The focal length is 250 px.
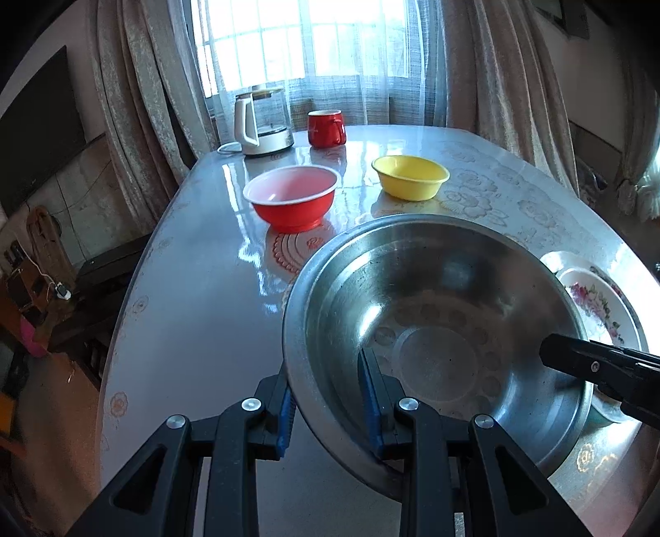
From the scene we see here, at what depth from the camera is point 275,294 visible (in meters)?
0.232

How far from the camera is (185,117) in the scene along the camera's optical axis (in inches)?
26.18

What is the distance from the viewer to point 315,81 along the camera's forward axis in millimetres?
784

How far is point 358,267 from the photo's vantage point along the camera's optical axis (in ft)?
0.509

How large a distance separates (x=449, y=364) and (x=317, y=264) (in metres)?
0.105

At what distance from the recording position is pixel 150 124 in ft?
2.099

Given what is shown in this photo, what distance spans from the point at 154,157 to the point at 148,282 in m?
0.873

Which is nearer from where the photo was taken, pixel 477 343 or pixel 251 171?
pixel 477 343

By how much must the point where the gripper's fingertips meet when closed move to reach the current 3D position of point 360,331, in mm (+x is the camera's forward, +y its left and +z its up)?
(31, -22, 6)

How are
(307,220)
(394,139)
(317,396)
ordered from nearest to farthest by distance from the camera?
1. (317,396)
2. (307,220)
3. (394,139)

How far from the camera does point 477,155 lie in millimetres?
518

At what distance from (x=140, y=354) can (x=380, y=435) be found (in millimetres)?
235

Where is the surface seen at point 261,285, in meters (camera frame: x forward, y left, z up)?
(0.242, 0.065, 0.002)

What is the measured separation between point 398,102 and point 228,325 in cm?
117.5

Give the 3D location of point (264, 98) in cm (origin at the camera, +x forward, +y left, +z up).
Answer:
(45.2, 14.5, 43.6)

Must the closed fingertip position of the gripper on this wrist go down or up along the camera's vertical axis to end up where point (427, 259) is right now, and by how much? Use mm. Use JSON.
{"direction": "up", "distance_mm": 55}

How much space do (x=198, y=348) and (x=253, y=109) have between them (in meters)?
0.505

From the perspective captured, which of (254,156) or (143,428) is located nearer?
(143,428)

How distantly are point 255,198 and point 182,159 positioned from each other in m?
0.778

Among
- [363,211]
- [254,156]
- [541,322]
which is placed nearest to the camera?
[541,322]

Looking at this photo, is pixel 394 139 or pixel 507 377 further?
pixel 394 139

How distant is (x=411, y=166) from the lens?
0.369m

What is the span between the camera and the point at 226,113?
756mm

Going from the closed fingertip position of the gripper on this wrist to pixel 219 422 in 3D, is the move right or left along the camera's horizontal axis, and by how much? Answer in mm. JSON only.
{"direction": "left", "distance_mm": 33}

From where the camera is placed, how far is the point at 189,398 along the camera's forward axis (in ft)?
0.538

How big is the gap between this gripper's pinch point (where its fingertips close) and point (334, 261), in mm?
51

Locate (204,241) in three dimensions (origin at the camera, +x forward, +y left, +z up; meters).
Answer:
(0.304, 0.162, 0.061)
